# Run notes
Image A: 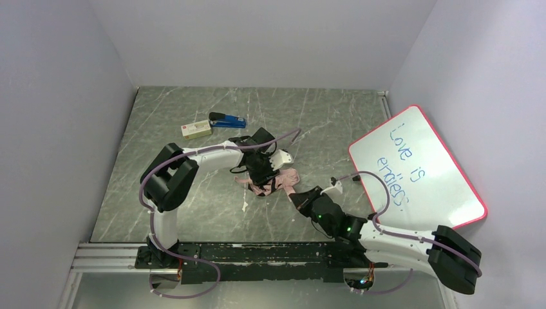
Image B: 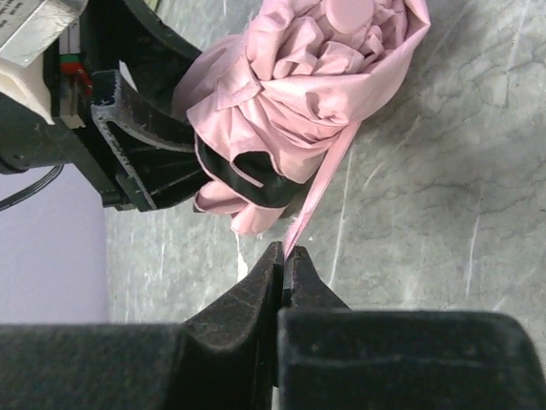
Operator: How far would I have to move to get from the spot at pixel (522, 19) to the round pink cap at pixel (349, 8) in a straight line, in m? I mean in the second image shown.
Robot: They're about 0.060 m apart.
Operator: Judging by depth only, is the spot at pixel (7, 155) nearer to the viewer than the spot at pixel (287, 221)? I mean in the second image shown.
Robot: Yes.
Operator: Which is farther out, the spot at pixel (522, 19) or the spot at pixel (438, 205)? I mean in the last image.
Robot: That's the spot at pixel (438, 205).
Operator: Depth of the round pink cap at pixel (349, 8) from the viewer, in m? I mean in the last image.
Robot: Around 0.150 m.
